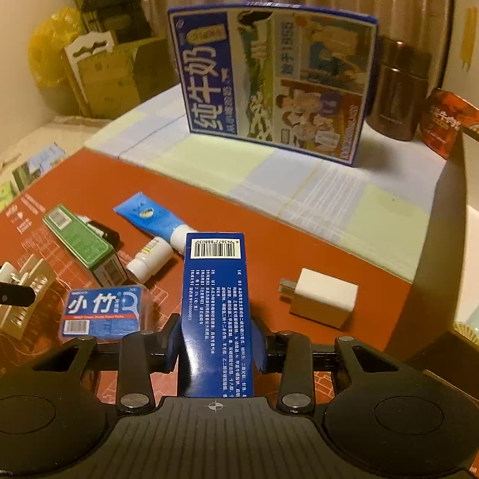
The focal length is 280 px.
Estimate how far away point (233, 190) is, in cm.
34.5
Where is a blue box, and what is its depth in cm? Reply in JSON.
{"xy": [214, 360], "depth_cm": 12.0}
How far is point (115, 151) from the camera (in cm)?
44.2
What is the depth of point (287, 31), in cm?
24.2
